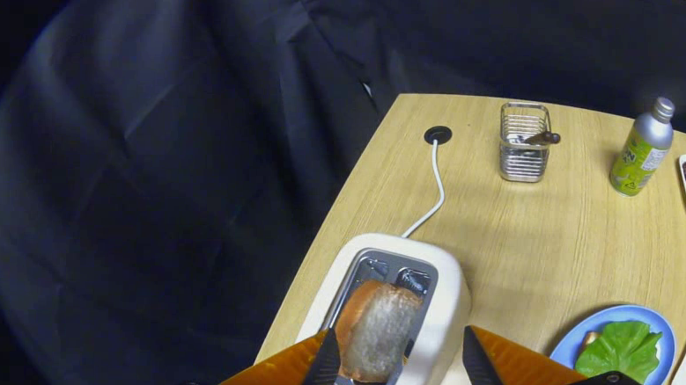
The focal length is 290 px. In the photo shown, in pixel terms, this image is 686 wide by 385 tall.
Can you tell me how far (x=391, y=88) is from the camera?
91.3 centimetres

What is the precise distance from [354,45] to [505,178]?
663mm

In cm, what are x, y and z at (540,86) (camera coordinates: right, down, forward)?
(47.1, -32.4, 55.5)

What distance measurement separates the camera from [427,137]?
565 mm

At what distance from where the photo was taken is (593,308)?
23.8 cm

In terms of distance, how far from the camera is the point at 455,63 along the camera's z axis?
69.6cm

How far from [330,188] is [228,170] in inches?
14.85

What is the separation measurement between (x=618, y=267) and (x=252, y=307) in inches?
36.51

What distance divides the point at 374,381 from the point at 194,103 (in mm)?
755

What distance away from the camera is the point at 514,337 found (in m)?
0.273

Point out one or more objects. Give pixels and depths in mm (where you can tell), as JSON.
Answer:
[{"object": "green bottle", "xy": [644, 149]}, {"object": "leafy greens", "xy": [622, 349], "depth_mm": 163}, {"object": "white toaster", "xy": [443, 301], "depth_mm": 196}, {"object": "wire basket", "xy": [520, 150]}, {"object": "blue plate", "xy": [663, 327]}]

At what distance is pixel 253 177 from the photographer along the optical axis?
0.809 meters

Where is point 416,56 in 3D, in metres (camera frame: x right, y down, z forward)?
(0.202, -0.482, 0.772)

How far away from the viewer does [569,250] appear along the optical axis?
0.305 metres

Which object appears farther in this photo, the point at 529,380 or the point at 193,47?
the point at 193,47

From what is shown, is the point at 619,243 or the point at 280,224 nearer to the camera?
the point at 619,243

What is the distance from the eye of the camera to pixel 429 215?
445 mm
